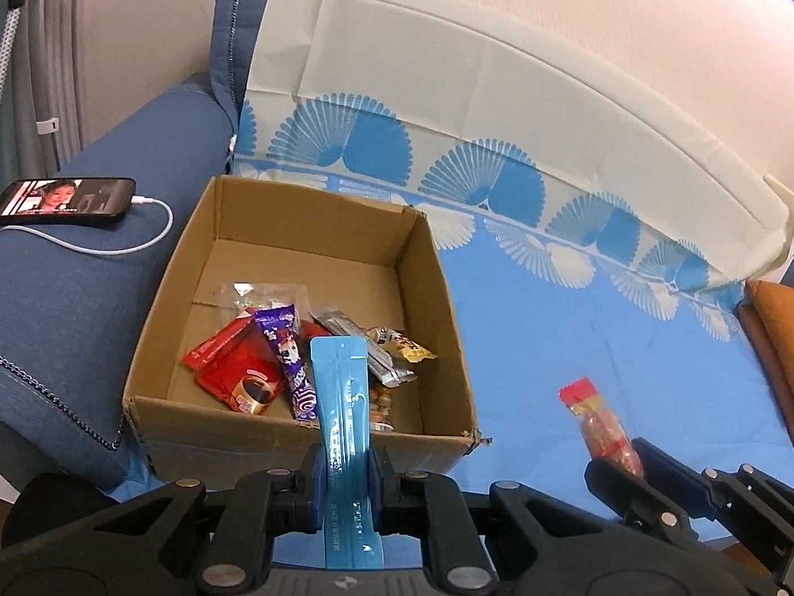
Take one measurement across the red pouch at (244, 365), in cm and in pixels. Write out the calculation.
Real size ≈ 7.1 cm
Edges: (224, 350), (280, 392)
Size in pixels = √((280 − 224)² + (392 − 350)²) = 70 px
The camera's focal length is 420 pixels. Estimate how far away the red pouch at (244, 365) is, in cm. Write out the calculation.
Distance from the camera = focal length × real size / size in pixels = 420 × 7.1 / 70 = 42.6 cm
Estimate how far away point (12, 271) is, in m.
0.269
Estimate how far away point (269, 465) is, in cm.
32.9
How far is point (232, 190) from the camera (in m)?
0.490
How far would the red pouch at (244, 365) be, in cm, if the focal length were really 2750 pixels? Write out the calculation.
Distance from the camera = focal length × real size / size in pixels = 2750 × 7.1 / 70 = 278.9 cm
